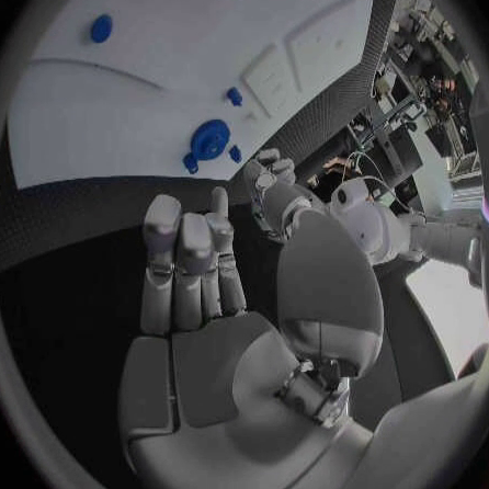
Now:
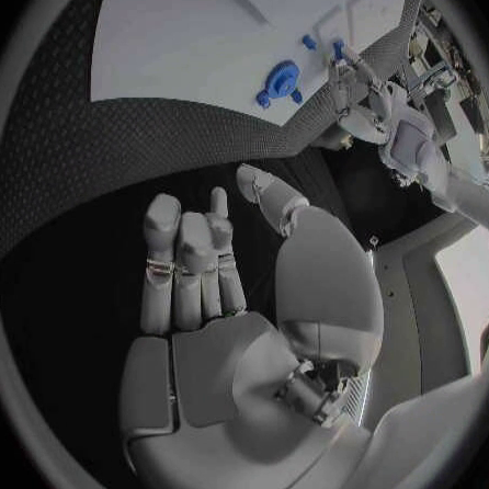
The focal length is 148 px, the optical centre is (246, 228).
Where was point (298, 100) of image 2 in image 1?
[236, 157]
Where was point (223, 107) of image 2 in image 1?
[148, 176]
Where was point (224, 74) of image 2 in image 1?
[137, 147]
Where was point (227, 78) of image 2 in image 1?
[142, 150]
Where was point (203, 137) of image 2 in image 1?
[135, 202]
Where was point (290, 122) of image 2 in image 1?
[236, 176]
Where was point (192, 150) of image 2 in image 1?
[126, 214]
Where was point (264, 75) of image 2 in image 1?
[187, 138]
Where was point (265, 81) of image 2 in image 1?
[190, 144]
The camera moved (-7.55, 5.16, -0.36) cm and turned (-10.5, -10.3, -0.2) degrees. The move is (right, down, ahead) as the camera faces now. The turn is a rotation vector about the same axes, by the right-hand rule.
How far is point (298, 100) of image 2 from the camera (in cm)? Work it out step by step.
In image 1: (236, 157)
Lens distortion: too large to triangulate
Estimated depth ≈ 23.9 cm
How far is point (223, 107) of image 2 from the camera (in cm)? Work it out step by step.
In image 1: (148, 176)
Lens distortion: too large to triangulate
Estimated depth ≈ 19.9 cm
